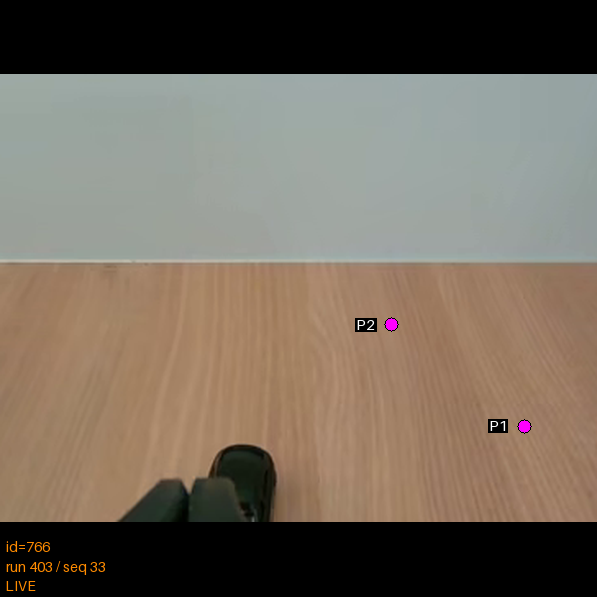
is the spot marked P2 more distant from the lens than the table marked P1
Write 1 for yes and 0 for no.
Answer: 1
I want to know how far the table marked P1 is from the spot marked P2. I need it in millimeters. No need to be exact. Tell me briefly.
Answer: It comes to 99 millimeters.
